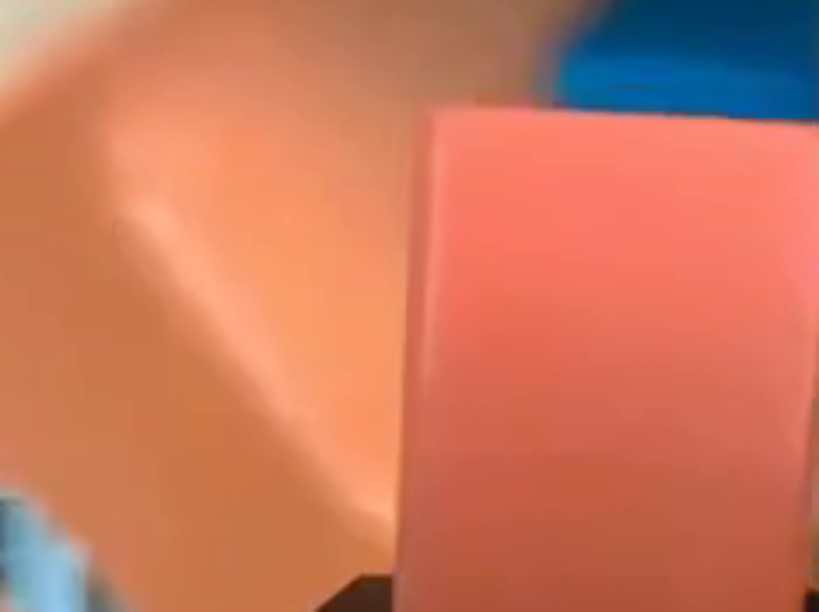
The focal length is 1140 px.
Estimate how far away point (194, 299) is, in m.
0.209
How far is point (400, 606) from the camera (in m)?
0.083
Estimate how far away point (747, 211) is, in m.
0.079
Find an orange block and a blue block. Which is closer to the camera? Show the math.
Orange block: pixel (624, 232), depth ≈ 7.9 cm
Blue block: pixel (708, 43), depth ≈ 11.5 cm
Comparison: 7.9 < 11.5
Closer: orange block
